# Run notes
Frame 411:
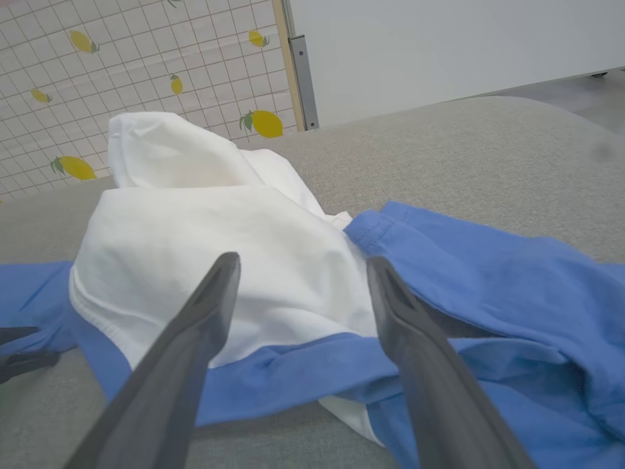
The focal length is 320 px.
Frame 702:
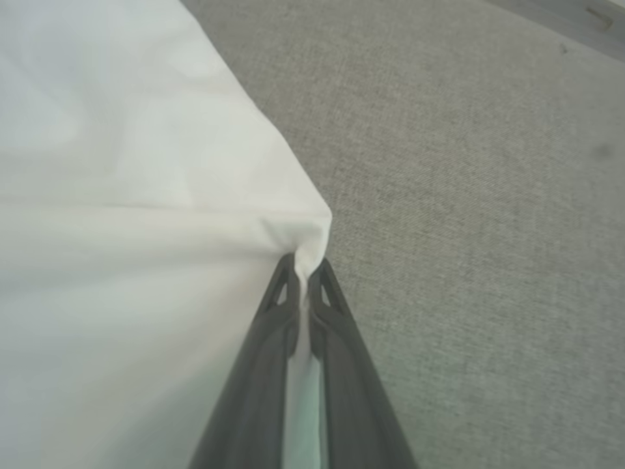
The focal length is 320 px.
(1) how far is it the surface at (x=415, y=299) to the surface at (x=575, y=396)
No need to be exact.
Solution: Somewhere around 7 cm.
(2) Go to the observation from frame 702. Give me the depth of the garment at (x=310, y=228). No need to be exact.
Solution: Depth: 12 cm.
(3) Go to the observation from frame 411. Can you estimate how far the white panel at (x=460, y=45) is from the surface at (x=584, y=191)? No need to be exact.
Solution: Looks like 98 cm.
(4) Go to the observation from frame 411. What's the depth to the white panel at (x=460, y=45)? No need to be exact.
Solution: The white panel at (x=460, y=45) sits about 102 cm away.
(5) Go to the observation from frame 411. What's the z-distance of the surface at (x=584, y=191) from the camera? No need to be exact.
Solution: It's 26 cm away.
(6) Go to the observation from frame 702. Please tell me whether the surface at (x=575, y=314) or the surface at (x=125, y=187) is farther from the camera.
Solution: The surface at (x=575, y=314) is deeper.
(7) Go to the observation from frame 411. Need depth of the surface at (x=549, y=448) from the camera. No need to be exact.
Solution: It's 13 cm away.
